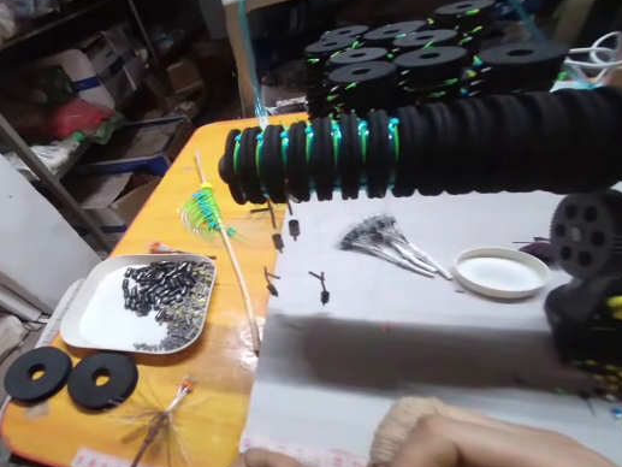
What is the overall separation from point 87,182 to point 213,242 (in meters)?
1.137

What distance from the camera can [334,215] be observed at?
0.422 meters

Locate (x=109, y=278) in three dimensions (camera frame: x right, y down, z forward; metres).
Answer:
(-0.206, 0.065, 0.362)

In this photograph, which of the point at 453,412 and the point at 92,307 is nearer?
the point at 453,412

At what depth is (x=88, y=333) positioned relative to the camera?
314 mm

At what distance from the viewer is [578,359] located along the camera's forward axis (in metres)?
0.296

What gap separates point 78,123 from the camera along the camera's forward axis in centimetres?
99.0

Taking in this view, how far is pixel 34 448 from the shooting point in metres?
0.234

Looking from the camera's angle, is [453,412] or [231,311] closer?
[453,412]

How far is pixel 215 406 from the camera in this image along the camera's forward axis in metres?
0.270

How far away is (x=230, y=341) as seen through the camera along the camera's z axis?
0.308 metres

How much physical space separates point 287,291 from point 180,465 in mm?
176

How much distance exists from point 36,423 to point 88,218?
2.857 feet

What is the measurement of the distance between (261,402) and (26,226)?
31.19 inches

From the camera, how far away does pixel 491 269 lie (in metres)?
0.347

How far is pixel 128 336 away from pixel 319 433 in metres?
0.174

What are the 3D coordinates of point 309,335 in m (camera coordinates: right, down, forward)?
(-0.003, 0.099, 0.301)

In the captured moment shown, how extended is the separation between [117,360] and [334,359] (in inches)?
6.51

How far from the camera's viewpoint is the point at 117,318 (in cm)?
32.5

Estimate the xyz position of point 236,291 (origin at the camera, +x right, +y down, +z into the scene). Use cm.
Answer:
(-6.7, 7.1, 35.2)
